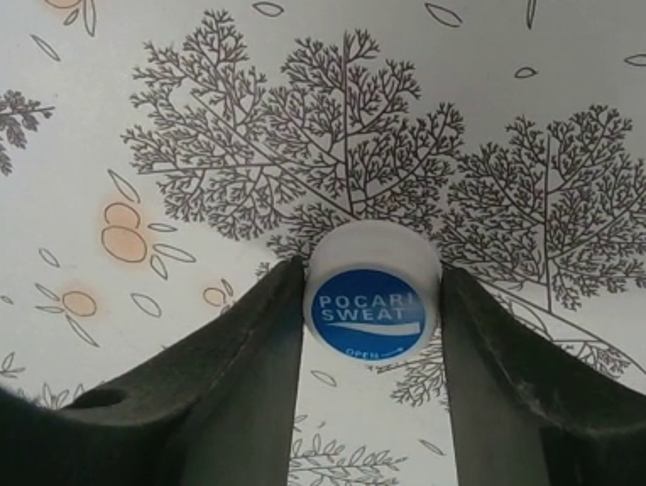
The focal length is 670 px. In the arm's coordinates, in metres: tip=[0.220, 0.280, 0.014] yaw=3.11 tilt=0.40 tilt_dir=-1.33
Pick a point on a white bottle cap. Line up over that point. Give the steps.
White bottle cap: pixel (369, 310)
Going straight down, the gripper lands at: (370, 277)
Gap right in the image ≈ 0.001 m
Gap up in the image ≈ 0.001 m
Image right, in the arm's axes = (cos(yaw), sin(yaw)) = (cos(3.11), sin(3.11)) = (-1.000, 0.032)
Image up, in the arm's axes = (-sin(yaw), cos(yaw)) = (-0.032, -1.000)
Move = gap right · image right + gap up · image up = 0.001 · (-1.000, 0.032) + 0.001 · (-0.032, -1.000) = (-0.001, -0.001) m
New position = tip + move = (0.220, 0.280) + (-0.001, -0.001) = (0.219, 0.279) m
Length of the move = √((-0.001)² + (-0.001)²) = 0.001 m
Lined up before moving (within 0.02 m)? 0.001 < 0.02, so yes
